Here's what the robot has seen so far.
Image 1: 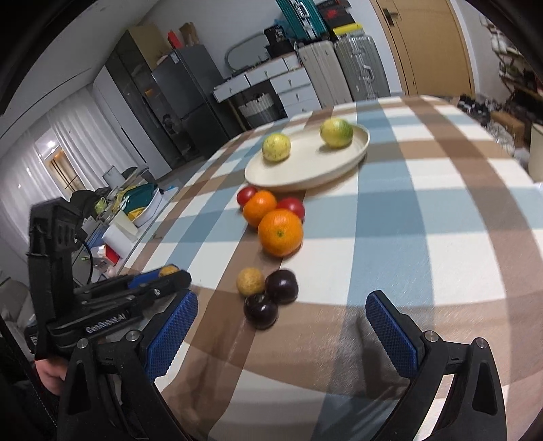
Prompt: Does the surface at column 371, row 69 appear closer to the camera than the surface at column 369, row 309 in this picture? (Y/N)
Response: N

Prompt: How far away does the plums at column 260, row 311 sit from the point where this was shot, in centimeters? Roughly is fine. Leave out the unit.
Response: 14

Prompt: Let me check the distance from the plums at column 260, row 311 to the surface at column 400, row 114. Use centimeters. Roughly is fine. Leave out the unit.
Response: 45

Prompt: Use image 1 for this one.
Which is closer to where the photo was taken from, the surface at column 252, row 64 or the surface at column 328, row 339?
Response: surface at column 328, row 339

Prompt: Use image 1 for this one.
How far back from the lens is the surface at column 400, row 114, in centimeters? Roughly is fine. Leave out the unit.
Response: 33

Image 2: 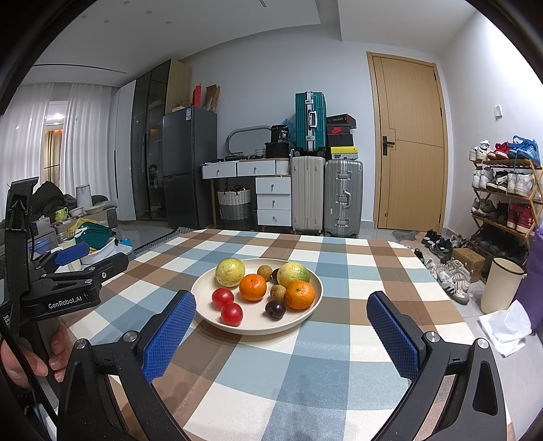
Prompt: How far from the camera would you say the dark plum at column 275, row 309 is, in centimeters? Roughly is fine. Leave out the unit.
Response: 26

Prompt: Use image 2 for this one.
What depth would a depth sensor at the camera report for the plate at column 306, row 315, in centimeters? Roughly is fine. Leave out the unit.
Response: 23

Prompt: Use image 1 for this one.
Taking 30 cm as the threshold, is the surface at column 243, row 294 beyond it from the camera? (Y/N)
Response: N

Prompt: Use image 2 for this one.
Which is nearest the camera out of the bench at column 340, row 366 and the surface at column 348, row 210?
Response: bench at column 340, row 366

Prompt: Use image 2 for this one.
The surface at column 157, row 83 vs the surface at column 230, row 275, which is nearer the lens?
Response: surface at column 230, row 275

